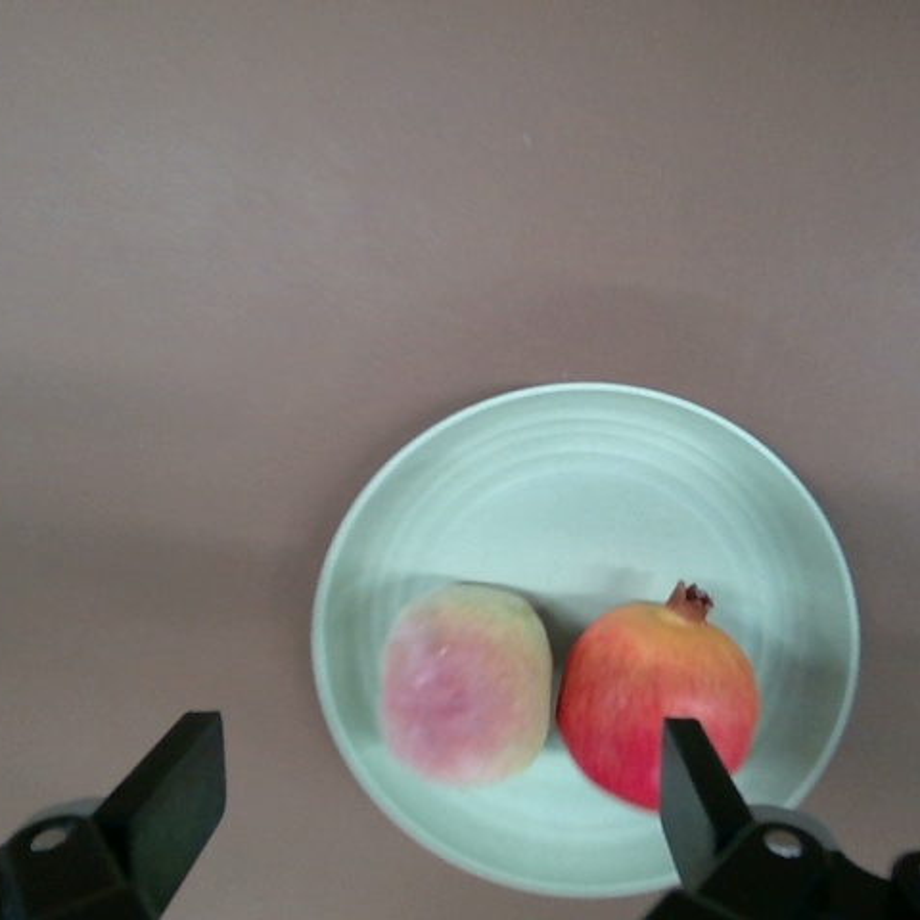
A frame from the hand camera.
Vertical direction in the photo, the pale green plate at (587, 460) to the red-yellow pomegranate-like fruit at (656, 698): down.
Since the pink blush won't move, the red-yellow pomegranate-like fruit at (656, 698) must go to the left in the image to meet it.
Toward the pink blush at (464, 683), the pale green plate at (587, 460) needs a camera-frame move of 50 mm left, 83 mm down and 39 mm back.
